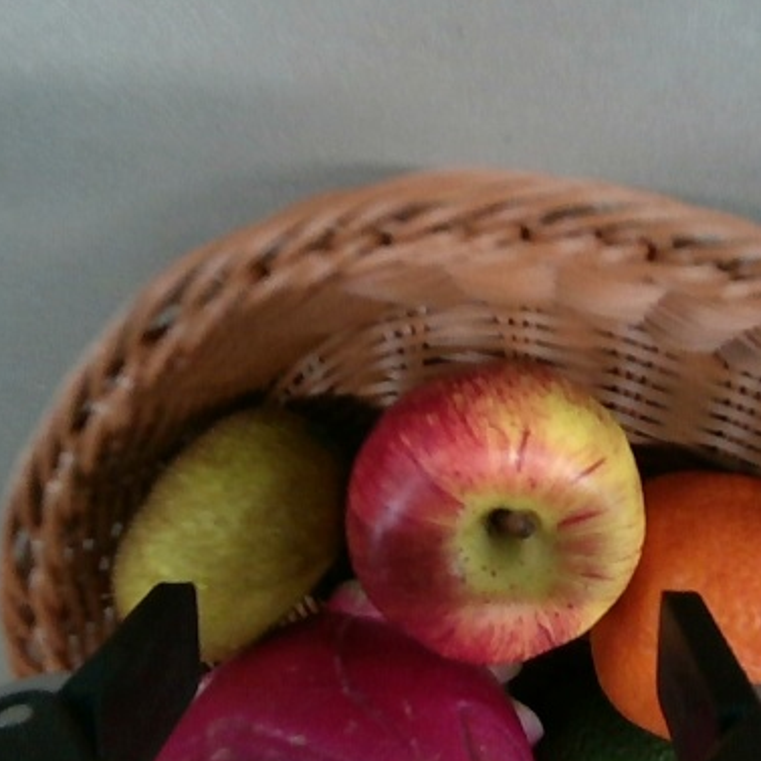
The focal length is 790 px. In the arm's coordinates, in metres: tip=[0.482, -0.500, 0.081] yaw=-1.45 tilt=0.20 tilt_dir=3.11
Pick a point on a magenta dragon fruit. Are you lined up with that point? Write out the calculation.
Magenta dragon fruit: at (342, 725)
Where the gripper would land: (433, 608)
Error right in the picture ≈ -0.021 m
Error up in the picture ≈ -0.025 m
Picture right, in the arm's axes = (cos(yaw), sin(yaw)) = (cos(-1.45), sin(-1.45)) = (0.121, -0.993)
Picture up, in the arm's axes = (-sin(yaw), cos(yaw)) = (0.993, 0.121)
Move = error right * picture right + error up * picture up = -0.021 * (0.121, -0.993) + (-0.025) * (0.993, 0.121) = (-0.027, 0.018) m
Target = tip + move = (0.482, -0.500) + (-0.027, 0.018) = (0.455, -0.482) m
Distance to move = sqrt((-0.027)^2 + 0.018^2) = 0.032 m
Lined up (within 0.02 m)? 0.032 >= 0.02, so no
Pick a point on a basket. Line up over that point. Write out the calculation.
Basket: at (634, 259)
Where the gripper would land: (433, 608)
Error right in the picture ≈ 0.043 m
Error up in the picture ≈ 0.075 m
Picture right, in the arm's axes = (cos(yaw), sin(yaw)) = (cos(-1.45), sin(-1.45)) = (0.121, -0.993)
Picture up, in the arm's axes = (-sin(yaw), cos(yaw)) = (0.993, 0.121)
Move = error right * picture right + error up * picture up = 0.043 * (0.121, -0.993) + 0.075 * (0.993, 0.121) = (0.080, -0.034) m
Target = tip + move = (0.482, -0.500) + (0.080, -0.034) = (0.562, -0.534) m
Distance to move = sqrt(0.080^2 + (-0.034)^2) = 0.087 m
Lined up before moving (within 0.02 m)? 0.087 >= 0.02, so no
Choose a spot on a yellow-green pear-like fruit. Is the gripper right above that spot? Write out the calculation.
Yellow-green pear-like fruit: at (231, 521)
Where the gripper would land: (433, 608)
Error right in the picture ≈ -0.047 m
Error up in the picture ≈ 0.017 m
Picture right, in the arm's axes = (cos(yaw), sin(yaw)) = (cos(-1.45), sin(-1.45)) = (0.121, -0.993)
Picture up, in the arm's axes = (-sin(yaw), cos(yaw)) = (0.993, 0.121)
Move = error right * picture right + error up * picture up = -0.047 * (0.121, -0.993) + 0.017 * (0.993, 0.121) = (0.011, 0.049) m
Target = tip + move = (0.482, -0.500) + (0.011, 0.049) = (0.493, -0.451) m
Distance to move = sqrt(0.011^2 + 0.049^2) = 0.050 m
Lined up (within 0.02 m)? 0.050 >= 0.02, so no
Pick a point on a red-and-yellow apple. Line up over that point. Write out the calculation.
Red-and-yellow apple: at (493, 511)
Where the gripper would land: (433, 608)
Error right in the picture ≈ 0.014 m
Error up in the picture ≈ 0.021 m
Picture right, in the arm's axes = (cos(yaw), sin(yaw)) = (cos(-1.45), sin(-1.45)) = (0.121, -0.993)
Picture up, in the arm's axes = (-sin(yaw), cos(yaw)) = (0.993, 0.121)
Move = error right * picture right + error up * picture up = 0.014 * (0.121, -0.993) + 0.021 * (0.993, 0.121) = (0.023, -0.011) m
Target = tip + move = (0.482, -0.500) + (0.023, -0.011) = (0.505, -0.511) m
Distance to move = sqrt(0.023^2 + (-0.011)^2) = 0.025 m
Lined up before moving (within 0.02 m)? 0.025 >= 0.02, so no
